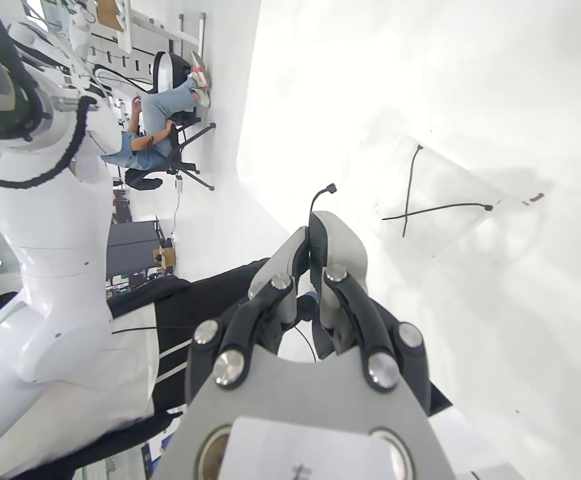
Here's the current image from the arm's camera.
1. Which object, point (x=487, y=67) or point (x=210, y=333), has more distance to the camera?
Point (x=487, y=67).
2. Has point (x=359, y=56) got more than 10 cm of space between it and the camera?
Yes.
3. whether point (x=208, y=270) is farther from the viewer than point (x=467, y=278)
Yes.
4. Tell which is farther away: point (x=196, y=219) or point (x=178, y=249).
Point (x=178, y=249).
